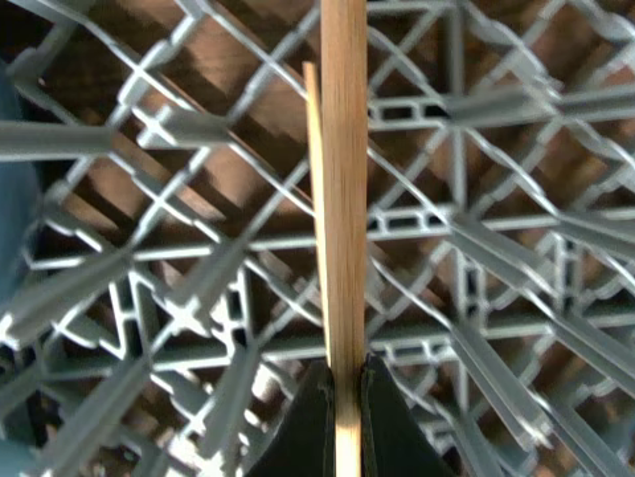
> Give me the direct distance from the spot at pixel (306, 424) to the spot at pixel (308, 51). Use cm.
16.4cm
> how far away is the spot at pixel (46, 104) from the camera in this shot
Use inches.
7.6in
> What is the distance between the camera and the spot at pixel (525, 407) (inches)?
5.6in
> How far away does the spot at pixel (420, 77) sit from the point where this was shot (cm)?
18.4cm
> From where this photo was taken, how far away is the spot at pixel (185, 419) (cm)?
23.0cm
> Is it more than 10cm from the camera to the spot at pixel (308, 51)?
Yes
